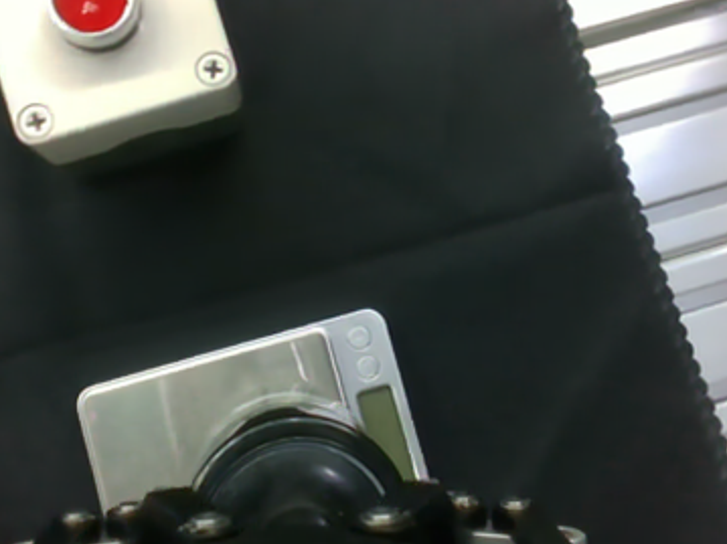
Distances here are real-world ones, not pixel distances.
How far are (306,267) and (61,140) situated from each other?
0.399ft

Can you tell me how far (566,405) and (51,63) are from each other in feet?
0.80

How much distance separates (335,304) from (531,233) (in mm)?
89

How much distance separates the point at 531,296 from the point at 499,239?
0.090ft

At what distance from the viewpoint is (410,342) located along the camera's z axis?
38.5cm

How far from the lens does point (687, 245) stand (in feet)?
1.32

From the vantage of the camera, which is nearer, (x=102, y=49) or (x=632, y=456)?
(x=102, y=49)

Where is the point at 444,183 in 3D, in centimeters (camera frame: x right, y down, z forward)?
(3.4, -3.8, 39.1)

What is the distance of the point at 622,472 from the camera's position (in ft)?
1.28

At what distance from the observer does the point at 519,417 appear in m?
0.39

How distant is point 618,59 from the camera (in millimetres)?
403

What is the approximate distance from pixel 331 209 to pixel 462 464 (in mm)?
119

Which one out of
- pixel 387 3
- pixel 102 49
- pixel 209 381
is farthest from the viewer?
pixel 387 3

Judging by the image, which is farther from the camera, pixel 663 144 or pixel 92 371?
pixel 663 144

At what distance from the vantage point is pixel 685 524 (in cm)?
39.3

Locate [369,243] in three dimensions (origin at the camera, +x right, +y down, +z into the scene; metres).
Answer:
(0.003, -0.012, 0.386)

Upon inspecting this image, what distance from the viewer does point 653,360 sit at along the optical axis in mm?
396

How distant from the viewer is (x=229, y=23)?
0.38 m

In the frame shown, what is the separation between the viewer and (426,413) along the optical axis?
0.38 m

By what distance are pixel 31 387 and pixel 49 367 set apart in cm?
1.1

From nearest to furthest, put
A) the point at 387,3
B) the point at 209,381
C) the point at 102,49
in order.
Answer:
the point at 102,49
the point at 209,381
the point at 387,3

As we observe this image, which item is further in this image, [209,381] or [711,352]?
[711,352]

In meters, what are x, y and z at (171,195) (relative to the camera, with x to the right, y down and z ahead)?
(-0.081, -0.032, 0.378)
